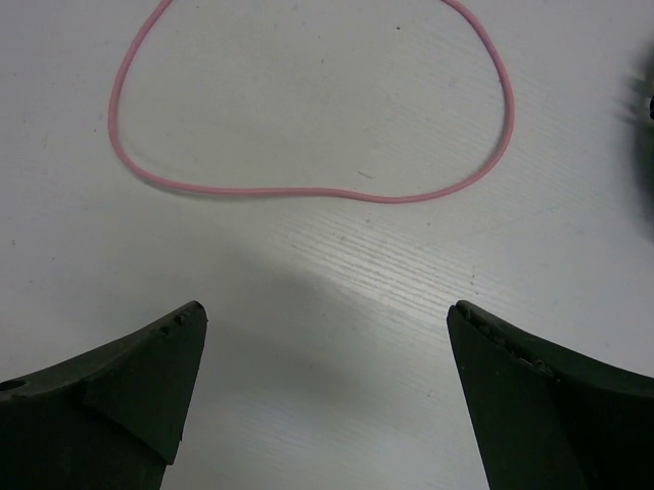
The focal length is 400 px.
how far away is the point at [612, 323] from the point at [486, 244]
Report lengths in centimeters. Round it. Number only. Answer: 10
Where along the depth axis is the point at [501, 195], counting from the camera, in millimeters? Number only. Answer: 266
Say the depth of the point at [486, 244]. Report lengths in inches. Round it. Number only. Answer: 10
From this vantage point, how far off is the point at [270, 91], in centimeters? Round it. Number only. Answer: 26
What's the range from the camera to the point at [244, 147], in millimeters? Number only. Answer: 259
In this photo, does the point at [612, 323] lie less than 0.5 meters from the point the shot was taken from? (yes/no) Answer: Yes.
